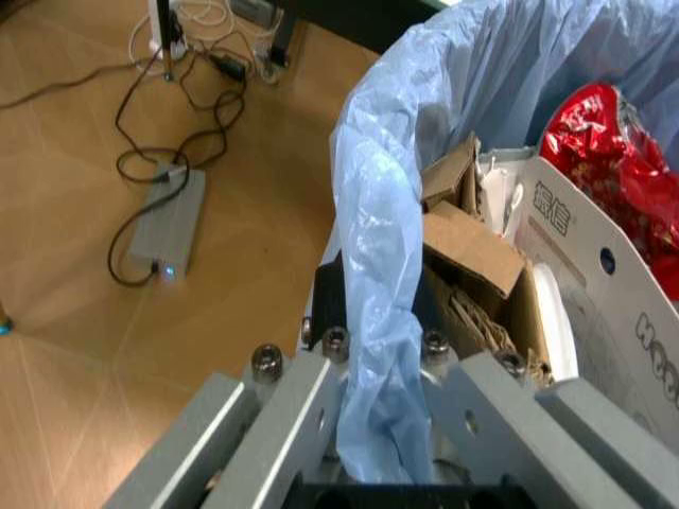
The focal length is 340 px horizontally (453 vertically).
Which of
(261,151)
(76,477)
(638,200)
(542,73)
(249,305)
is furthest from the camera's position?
(261,151)

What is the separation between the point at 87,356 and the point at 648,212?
0.94m

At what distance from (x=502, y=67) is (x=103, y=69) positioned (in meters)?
1.37

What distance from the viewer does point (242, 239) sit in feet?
3.30

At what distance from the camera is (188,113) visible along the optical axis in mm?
1163

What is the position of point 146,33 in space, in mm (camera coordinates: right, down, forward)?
(-708, -617, 1271)

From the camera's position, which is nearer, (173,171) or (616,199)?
(616,199)

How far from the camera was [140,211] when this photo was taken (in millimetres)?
910

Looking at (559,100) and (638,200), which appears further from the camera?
(559,100)

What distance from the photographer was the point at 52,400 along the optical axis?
0.71 metres

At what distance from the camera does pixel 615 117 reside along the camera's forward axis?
136 millimetres

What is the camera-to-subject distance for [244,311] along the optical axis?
91.2cm

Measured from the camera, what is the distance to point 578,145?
0.454ft

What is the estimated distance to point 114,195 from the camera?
95.1cm

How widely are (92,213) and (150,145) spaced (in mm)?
237

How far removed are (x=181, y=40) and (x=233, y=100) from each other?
0.23m

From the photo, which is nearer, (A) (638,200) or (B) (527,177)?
(A) (638,200)

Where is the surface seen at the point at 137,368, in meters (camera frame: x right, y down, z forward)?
(-0.456, 0.193, 0.780)

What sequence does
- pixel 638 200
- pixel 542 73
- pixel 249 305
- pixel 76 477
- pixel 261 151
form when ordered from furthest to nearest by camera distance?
pixel 261 151
pixel 249 305
pixel 76 477
pixel 542 73
pixel 638 200

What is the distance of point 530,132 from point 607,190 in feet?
0.12

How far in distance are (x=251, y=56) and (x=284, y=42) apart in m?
0.19

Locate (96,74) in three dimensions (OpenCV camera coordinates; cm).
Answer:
(-79.2, -44.3, 112.1)

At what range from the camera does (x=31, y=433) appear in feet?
2.22
